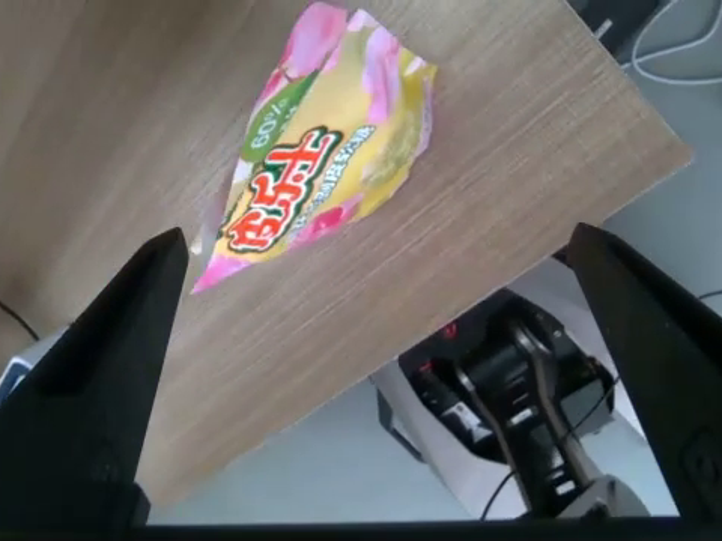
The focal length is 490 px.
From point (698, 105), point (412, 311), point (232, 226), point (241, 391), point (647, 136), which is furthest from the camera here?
point (698, 105)

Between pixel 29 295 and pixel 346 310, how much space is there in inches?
14.00

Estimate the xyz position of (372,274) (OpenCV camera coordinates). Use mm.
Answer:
(9, 3, 375)

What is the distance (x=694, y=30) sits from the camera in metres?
0.872

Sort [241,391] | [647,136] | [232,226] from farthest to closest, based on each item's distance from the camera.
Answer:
1. [241,391]
2. [647,136]
3. [232,226]

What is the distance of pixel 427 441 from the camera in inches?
40.72

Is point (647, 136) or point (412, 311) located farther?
point (412, 311)

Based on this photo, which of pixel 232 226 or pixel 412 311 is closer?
pixel 232 226

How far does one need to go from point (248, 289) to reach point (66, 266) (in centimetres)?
20.3

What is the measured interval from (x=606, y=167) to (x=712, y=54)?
0.798 metres

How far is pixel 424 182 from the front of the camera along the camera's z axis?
0.340 metres

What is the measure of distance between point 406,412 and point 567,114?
2.723 ft

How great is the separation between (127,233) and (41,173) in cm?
10.3

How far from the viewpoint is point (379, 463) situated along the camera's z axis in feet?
4.243

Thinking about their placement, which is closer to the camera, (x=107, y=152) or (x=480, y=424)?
(x=107, y=152)

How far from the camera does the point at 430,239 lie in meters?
0.353

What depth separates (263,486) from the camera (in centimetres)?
148.0

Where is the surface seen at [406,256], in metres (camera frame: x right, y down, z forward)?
(0.034, -0.011, 0.362)

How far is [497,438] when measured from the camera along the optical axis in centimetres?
101.4

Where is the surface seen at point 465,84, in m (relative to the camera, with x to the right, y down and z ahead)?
(0.066, -0.117, 0.311)

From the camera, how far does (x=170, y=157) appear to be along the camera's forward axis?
39.0 centimetres

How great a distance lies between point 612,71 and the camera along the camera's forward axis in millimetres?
287

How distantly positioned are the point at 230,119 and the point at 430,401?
78.7 centimetres
